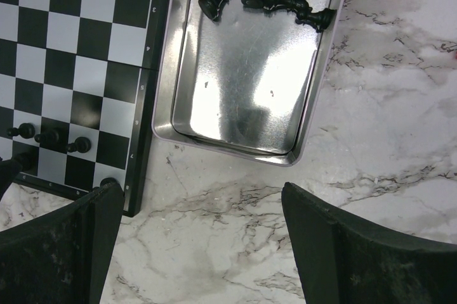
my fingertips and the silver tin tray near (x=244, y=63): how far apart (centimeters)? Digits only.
13.4
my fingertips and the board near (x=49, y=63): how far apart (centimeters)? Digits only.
20.8
